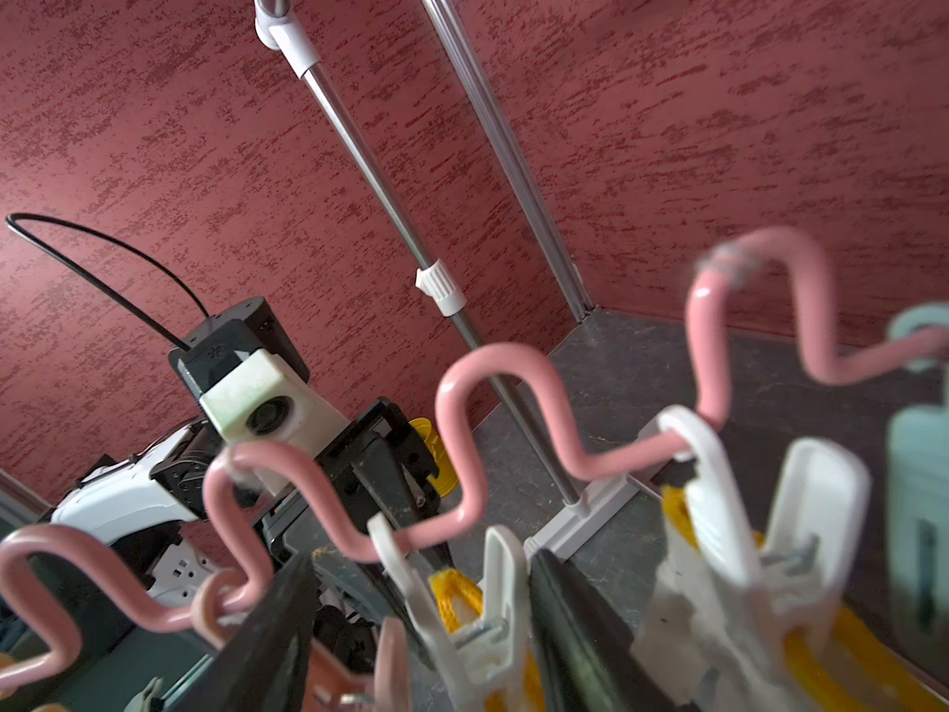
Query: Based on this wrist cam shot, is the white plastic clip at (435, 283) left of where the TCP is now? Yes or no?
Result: No
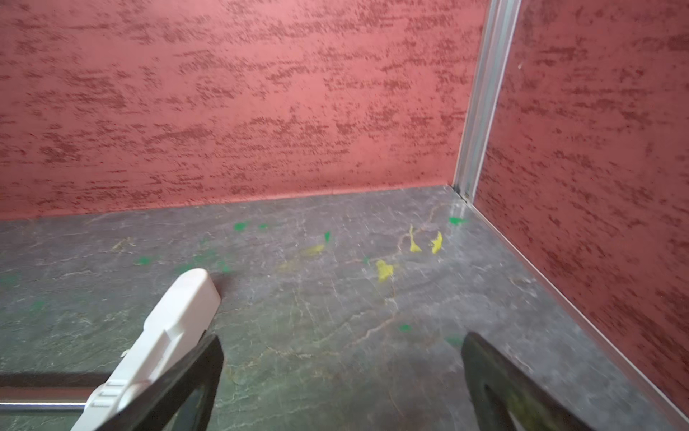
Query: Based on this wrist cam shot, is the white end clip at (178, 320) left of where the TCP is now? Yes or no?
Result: Yes
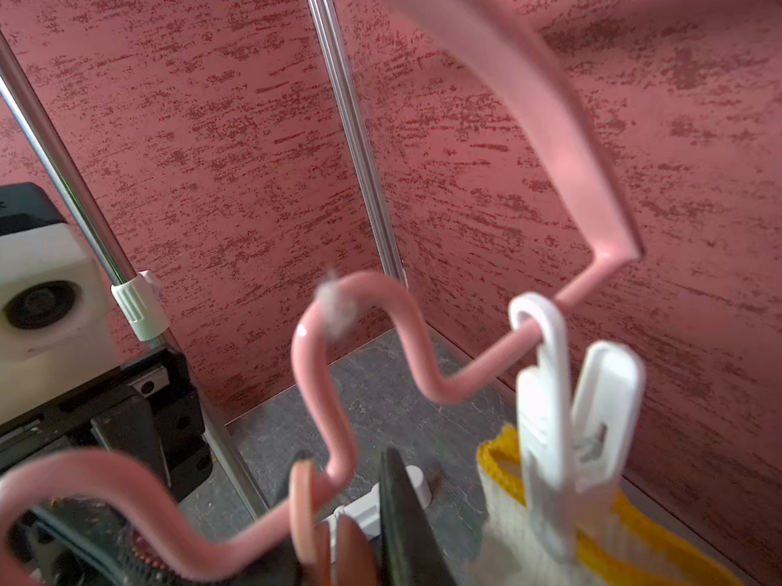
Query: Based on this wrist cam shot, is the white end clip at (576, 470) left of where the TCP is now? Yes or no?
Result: No
